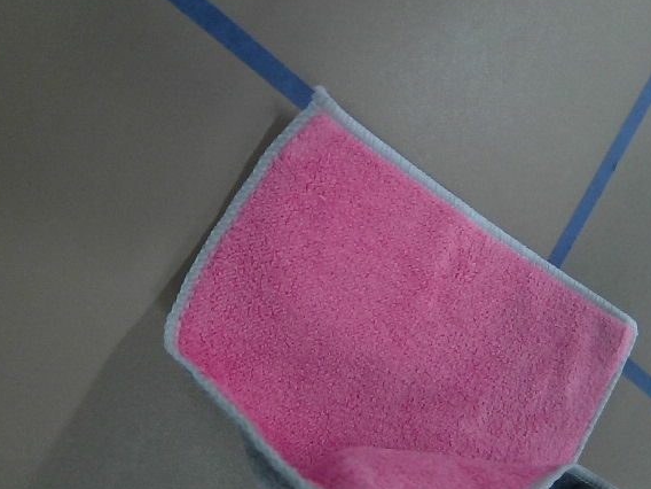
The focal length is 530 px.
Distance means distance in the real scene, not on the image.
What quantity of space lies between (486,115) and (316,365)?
0.145 m

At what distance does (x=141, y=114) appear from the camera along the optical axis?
0.677ft

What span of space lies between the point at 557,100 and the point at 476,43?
0.056 m

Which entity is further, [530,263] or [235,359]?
[530,263]

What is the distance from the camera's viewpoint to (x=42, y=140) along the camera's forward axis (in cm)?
19.6

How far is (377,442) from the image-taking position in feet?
0.819

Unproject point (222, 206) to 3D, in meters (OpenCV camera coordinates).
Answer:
(-0.042, -0.016, 0.220)

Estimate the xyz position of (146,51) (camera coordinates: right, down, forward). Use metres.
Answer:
(-0.068, -0.074, 0.205)

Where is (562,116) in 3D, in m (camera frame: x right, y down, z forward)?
(0.124, -0.067, 0.276)

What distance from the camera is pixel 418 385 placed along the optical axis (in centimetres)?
25.6

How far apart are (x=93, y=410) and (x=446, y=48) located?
21.9cm

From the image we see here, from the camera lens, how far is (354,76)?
9.24 inches

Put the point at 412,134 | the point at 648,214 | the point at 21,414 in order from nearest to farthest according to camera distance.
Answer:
1. the point at 21,414
2. the point at 412,134
3. the point at 648,214

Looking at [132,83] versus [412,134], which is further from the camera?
[412,134]

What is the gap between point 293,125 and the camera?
225 millimetres

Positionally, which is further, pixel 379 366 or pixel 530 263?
pixel 530 263

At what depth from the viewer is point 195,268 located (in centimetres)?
21.7

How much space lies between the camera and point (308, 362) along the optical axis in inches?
9.27

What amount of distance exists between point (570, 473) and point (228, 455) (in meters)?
0.184

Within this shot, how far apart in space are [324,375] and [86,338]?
3.94 inches

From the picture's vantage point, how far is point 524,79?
0.265m

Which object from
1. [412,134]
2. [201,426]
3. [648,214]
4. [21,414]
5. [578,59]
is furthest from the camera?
[648,214]
